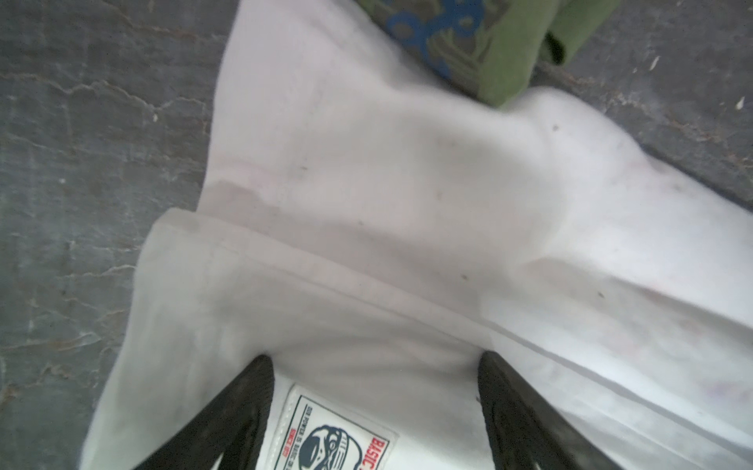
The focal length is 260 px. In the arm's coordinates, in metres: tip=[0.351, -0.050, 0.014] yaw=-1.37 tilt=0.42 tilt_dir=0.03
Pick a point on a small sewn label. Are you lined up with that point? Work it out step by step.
Small sewn label: pixel (325, 438)
Going straight down, the gripper lands at: (372, 376)
Gap right in the image ~ -0.017 m
Gap up in the image ~ -0.022 m
Image right, in the arm's axes = (cos(yaw), sin(yaw)) = (cos(-1.37), sin(-1.37)) = (0.199, -0.980)
Image up, in the arm's axes = (-sin(yaw), cos(yaw)) = (0.980, 0.199)
Move = gap right * image right + gap up * image up = -0.017 * (0.199, -0.980) + (-0.022) * (0.980, 0.199) = (-0.025, 0.012) m
Target = tip + move = (0.351, -0.050) + (-0.025, 0.012) = (0.326, -0.038) m
Length of the move = sqrt((-0.025)**2 + 0.012**2) = 0.028 m
Lined up (within 0.02 m)? 0.028 >= 0.02, so no
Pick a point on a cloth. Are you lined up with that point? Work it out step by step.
Cloth: pixel (409, 229)
Going straight down, the gripper lands at: (372, 376)
Gap right in the image ~ 0.012 m
Gap up in the image ~ 0.051 m
Image right, in the arm's axes = (cos(yaw), sin(yaw)) = (cos(-1.37), sin(-1.37)) = (0.199, -0.980)
Image up, in the arm's axes = (-sin(yaw), cos(yaw)) = (0.980, 0.199)
Move = gap right * image right + gap up * image up = 0.012 * (0.199, -0.980) + 0.051 * (0.980, 0.199) = (0.052, -0.002) m
Target = tip + move = (0.351, -0.050) + (0.052, -0.002) = (0.403, -0.052) m
Length of the move = sqrt(0.052**2 + (-0.002)**2) = 0.052 m
Lined up (within 0.02 m)? 0.052 >= 0.02, so no
